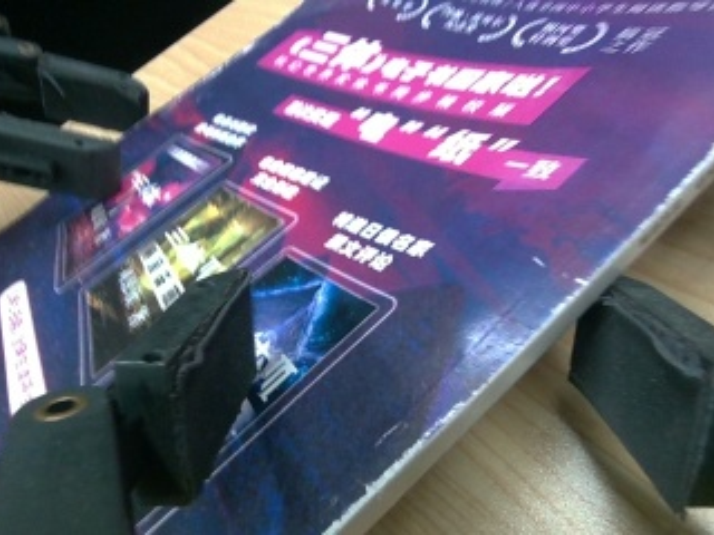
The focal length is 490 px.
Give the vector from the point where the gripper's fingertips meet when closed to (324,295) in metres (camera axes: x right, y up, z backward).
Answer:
(-0.019, 0.003, 0.018)

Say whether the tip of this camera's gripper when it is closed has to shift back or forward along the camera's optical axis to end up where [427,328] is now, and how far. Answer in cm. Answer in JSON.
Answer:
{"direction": "back", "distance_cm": 3.2}

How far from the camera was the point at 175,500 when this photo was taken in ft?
0.222

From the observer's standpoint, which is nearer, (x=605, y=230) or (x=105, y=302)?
(x=605, y=230)

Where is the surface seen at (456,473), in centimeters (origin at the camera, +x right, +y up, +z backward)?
(2.3, -4.7, -10.9)

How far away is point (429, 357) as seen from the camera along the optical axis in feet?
0.251

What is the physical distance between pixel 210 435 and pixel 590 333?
65 millimetres

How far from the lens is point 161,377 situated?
63mm

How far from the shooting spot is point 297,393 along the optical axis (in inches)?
3.23

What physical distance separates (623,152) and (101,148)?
147mm

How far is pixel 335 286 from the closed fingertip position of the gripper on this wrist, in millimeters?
25

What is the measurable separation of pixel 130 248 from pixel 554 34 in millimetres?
134

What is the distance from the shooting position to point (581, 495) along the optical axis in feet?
0.321

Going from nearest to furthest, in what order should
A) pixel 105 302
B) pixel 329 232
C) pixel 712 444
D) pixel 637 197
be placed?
pixel 712 444, pixel 637 197, pixel 329 232, pixel 105 302

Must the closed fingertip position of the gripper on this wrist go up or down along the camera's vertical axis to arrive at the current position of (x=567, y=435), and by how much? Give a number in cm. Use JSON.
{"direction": "down", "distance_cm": 2.9}

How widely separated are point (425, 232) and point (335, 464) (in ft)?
0.150

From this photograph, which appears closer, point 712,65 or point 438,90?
point 712,65

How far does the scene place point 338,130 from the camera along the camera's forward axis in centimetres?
14.2

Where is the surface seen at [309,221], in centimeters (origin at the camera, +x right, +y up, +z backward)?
(-1.1, 1.1, -11.2)

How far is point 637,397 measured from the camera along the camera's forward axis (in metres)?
0.073

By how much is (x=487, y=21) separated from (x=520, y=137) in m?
0.067

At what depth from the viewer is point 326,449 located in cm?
7.3

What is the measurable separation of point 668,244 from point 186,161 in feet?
0.484

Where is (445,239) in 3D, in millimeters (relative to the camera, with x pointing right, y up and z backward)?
(17, 5, -91)

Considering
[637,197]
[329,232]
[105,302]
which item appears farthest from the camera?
[105,302]

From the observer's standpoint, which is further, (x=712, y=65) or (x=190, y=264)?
(x=190, y=264)

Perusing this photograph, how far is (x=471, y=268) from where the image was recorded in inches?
3.33
